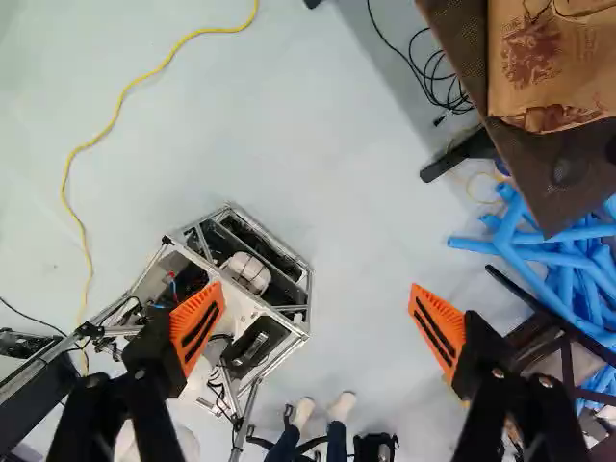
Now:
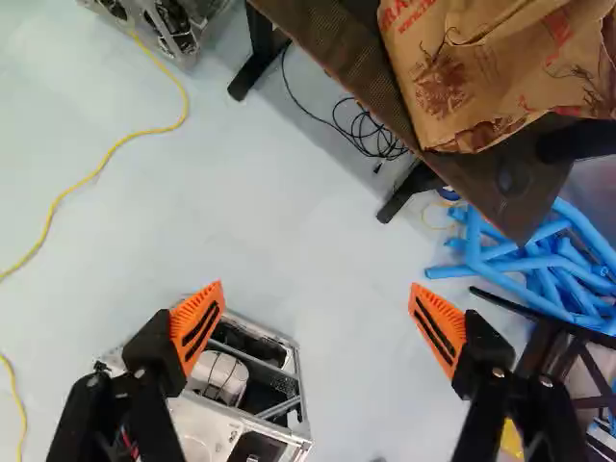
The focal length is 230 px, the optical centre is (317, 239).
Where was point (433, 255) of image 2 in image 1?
[463, 226]
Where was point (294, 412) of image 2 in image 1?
[300, 314]
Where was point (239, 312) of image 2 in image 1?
[269, 230]
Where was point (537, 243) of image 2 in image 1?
[575, 241]
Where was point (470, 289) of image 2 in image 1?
[486, 267]
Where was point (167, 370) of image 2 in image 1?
on the gripper
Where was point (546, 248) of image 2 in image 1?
[581, 250]
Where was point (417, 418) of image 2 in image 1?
[395, 353]
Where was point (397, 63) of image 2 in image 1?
[494, 12]
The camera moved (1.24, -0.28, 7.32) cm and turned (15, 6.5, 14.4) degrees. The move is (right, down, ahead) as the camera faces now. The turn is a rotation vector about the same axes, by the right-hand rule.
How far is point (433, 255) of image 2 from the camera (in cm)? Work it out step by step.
Match in image 1: (463, 226)
Lens distortion: small
With the camera's turn undone = (463, 226) rotated by (-15, -6.5, -14.4) degrees = (429, 254)
Disparity in x = 429 - 433 = -4 px, too small to triangulate
Depth by eye: about 119.6 cm
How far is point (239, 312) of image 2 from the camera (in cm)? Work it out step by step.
Match in image 1: (269, 230)
Lens distortion: small
With the camera's turn undone = (269, 230) rotated by (-15, -6.5, -14.4) degrees = (246, 308)
Disparity in x = 246 - 239 = 7 px, too small to triangulate
Depth by eye: about 108.3 cm
